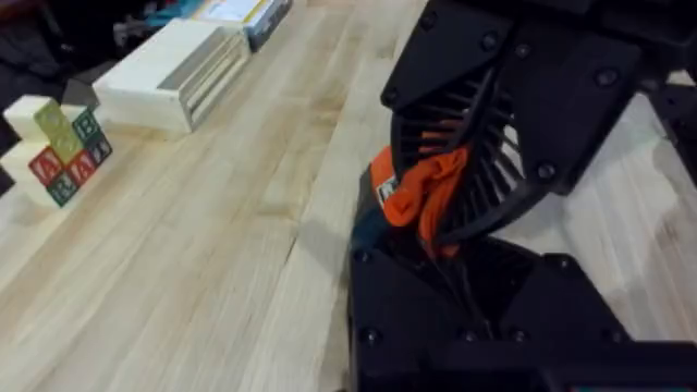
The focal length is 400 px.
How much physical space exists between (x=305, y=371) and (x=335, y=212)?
15.1 centimetres

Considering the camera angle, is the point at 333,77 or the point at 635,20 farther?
the point at 333,77

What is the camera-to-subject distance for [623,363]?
10.4cm

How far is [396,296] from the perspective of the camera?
13.9 centimetres

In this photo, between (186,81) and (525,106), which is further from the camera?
(186,81)

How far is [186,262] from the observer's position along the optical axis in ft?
1.16

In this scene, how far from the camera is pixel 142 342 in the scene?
0.30 metres

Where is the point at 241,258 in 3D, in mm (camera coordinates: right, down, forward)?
(-93, 52, 354)

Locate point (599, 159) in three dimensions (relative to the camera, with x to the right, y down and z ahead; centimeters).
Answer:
(27.5, -4.4, 43.0)

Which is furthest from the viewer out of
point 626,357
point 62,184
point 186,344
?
point 62,184

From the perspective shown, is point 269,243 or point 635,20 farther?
point 269,243

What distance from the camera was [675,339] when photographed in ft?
0.97

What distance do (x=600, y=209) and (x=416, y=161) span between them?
0.29m

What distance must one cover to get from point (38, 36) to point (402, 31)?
2481 mm

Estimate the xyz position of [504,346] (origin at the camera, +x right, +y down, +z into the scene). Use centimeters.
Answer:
(4.3, 4.0, 10.7)

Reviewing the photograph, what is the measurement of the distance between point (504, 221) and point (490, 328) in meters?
0.04

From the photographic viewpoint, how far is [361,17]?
685 millimetres

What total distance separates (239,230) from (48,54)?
270.4cm

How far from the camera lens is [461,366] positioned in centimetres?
10.4

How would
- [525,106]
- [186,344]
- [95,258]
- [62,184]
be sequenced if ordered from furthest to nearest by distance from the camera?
[62,184], [95,258], [186,344], [525,106]

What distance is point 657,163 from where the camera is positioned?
426mm

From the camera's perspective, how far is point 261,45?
0.62 m

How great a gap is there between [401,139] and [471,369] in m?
0.11
